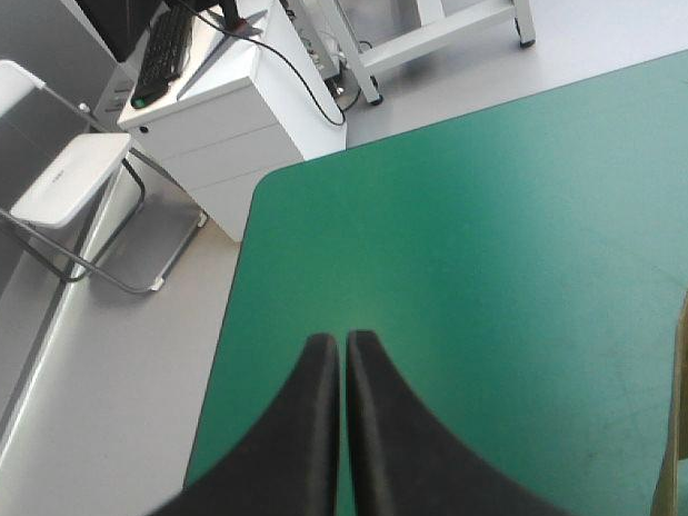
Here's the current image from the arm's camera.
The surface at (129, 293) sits 205 cm from the camera.
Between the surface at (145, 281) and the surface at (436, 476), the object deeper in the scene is the surface at (145, 281).
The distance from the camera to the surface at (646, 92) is 51 cm.
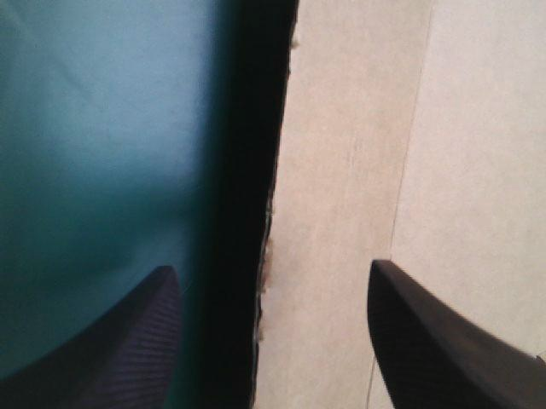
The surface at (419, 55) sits 20 cm from the camera.
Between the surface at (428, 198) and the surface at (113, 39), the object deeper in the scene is the surface at (428, 198).
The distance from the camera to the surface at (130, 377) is 8 cm.
